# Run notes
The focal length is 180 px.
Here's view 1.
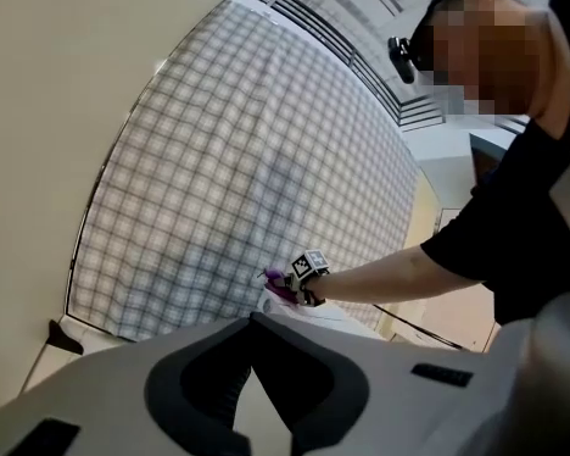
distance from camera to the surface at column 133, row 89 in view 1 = 41.8 cm
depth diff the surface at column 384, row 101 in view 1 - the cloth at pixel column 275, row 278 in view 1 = 203.3 cm
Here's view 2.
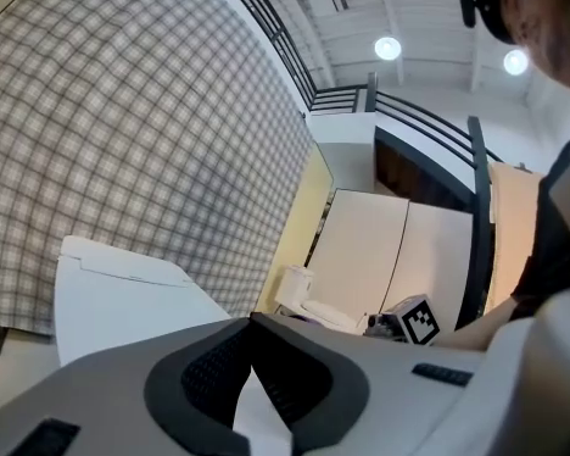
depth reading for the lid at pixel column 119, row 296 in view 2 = 24.6 cm
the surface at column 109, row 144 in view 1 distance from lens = 42.5 cm
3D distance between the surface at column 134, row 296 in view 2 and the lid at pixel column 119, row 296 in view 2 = 3.4 cm
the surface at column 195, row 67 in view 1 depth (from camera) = 55.6 cm
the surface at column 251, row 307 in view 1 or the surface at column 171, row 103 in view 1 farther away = the surface at column 251, row 307 in view 1
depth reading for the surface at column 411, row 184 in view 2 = 290.3 cm
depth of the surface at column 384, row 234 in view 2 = 196.9 cm
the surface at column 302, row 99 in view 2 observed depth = 276.9 cm
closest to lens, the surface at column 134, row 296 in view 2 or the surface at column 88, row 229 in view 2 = the surface at column 134, row 296 in view 2
